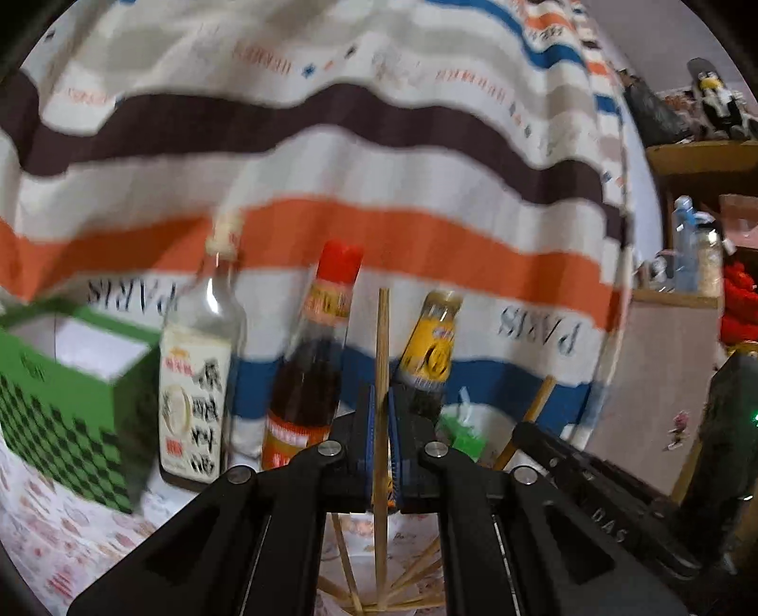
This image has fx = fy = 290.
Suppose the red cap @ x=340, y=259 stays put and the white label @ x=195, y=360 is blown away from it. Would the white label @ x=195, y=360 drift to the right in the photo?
No
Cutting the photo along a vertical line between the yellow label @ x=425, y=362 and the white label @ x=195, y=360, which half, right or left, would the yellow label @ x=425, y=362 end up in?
Right
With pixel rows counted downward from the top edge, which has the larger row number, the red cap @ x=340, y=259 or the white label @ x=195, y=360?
The white label
